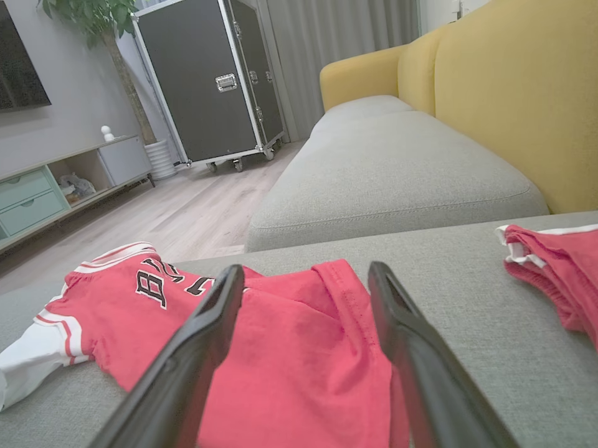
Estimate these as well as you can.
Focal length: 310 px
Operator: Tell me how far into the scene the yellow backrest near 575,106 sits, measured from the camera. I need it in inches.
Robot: About 18.1in from the camera.
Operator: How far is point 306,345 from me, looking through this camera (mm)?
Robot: 203mm.
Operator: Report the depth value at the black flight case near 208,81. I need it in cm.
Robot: It's 248.8cm away.
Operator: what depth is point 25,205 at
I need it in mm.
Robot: It's 1834mm away.
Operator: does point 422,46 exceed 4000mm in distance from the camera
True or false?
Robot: false
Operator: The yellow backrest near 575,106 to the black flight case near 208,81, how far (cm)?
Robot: The distance is about 250.2cm.
